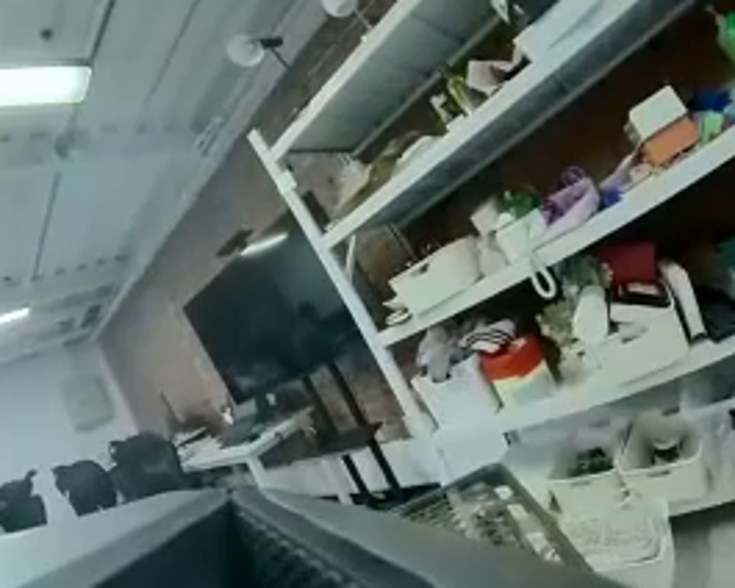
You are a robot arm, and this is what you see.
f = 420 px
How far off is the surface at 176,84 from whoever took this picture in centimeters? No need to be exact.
222 centimetres.
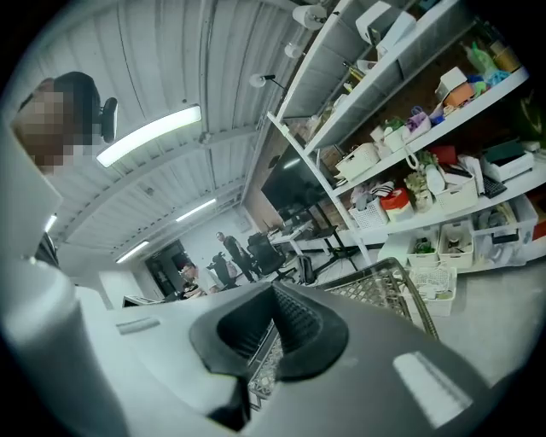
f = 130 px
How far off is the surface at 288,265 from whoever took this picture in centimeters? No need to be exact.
292 centimetres.
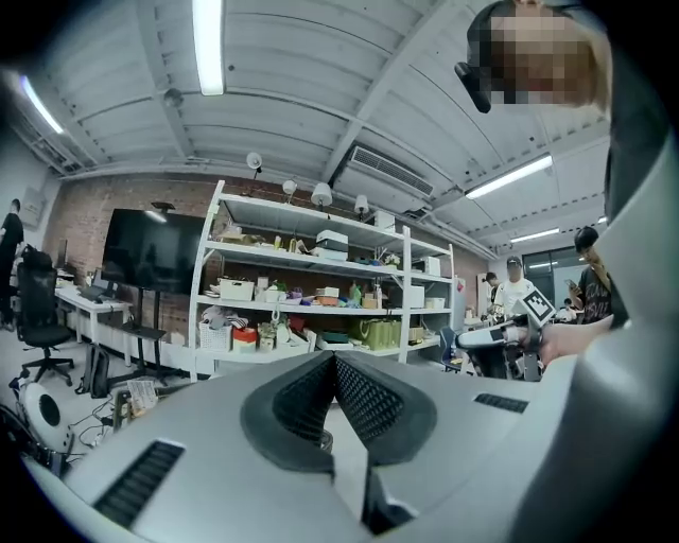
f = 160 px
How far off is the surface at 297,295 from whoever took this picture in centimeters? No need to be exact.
136 centimetres.
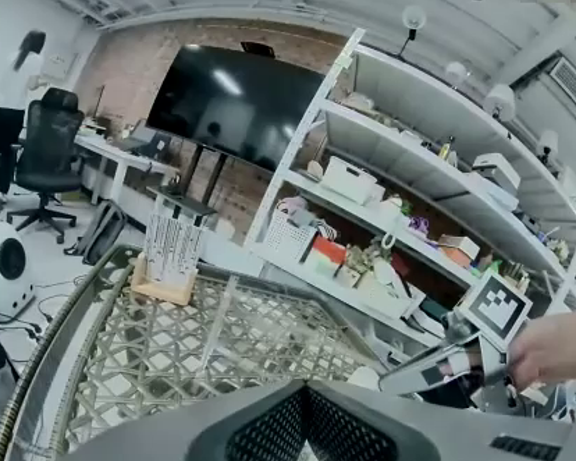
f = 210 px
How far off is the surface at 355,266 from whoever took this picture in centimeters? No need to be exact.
117 centimetres.
